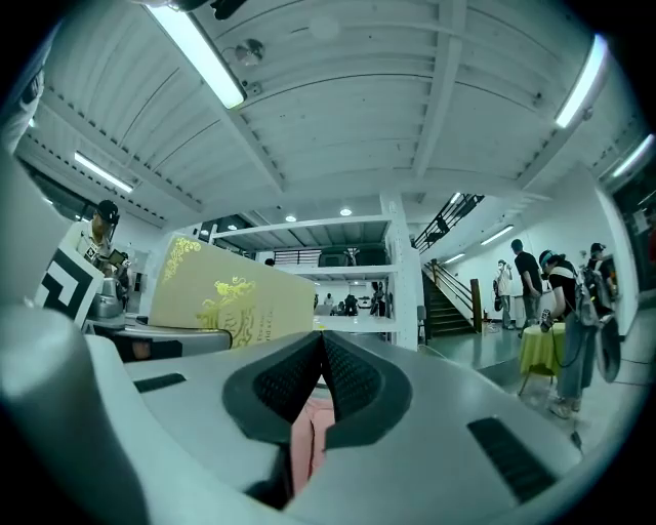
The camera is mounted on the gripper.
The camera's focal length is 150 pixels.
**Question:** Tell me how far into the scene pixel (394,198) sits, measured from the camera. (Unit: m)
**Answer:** 1.8 m

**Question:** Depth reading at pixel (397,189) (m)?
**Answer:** 1.8 m

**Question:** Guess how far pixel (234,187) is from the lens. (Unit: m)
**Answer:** 2.2 m

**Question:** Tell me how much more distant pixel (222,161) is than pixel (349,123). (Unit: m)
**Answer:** 0.4 m

